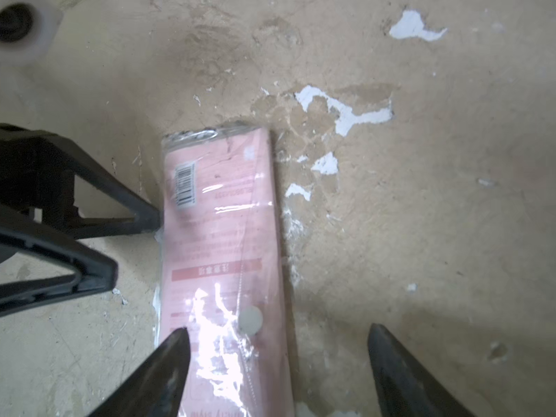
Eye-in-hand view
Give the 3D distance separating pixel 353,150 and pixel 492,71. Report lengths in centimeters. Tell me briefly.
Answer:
Looks like 8.0cm.
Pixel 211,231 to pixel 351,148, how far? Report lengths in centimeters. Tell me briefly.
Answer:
My estimate is 9.7cm.
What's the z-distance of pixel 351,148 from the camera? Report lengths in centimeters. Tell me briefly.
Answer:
Somewhere near 13.8cm.
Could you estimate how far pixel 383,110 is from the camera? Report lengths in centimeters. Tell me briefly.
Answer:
Somewhere near 13.8cm.
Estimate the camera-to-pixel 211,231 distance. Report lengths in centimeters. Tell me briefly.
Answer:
It's about 14.7cm away.
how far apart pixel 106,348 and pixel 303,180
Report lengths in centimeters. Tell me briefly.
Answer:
16.8cm
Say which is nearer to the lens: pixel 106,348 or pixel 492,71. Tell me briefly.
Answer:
Pixel 492,71 is nearer the lens.
